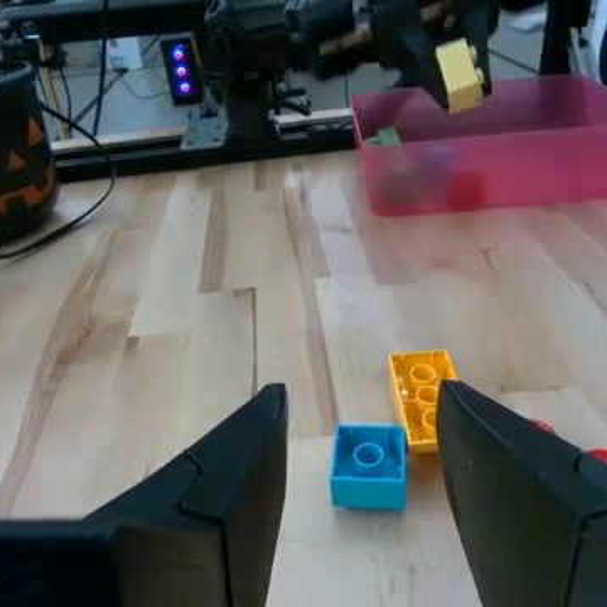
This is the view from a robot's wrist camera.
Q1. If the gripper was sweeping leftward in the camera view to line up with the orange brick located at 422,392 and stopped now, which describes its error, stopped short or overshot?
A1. overshot

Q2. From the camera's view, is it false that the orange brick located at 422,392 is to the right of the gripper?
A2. no

